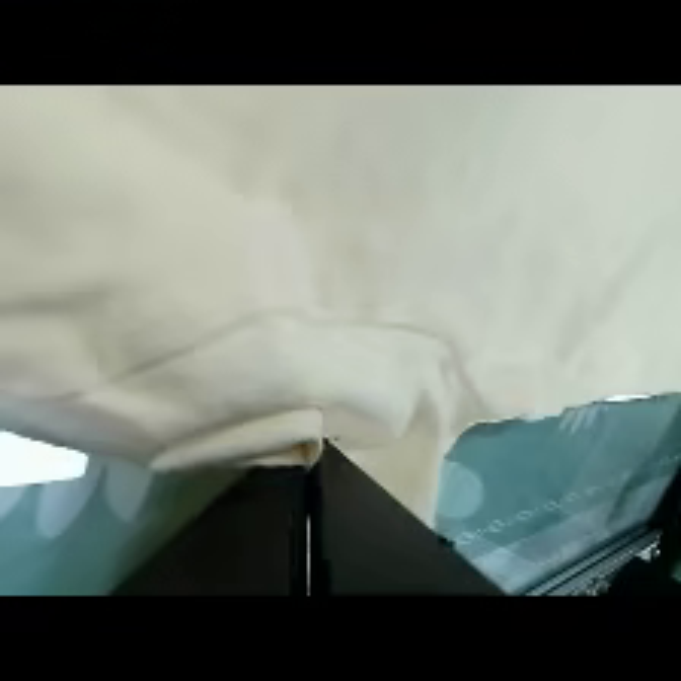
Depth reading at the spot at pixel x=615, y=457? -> about 0.511 m
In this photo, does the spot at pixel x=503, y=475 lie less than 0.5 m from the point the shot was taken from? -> yep
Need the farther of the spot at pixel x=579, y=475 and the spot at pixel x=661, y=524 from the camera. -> the spot at pixel x=661, y=524
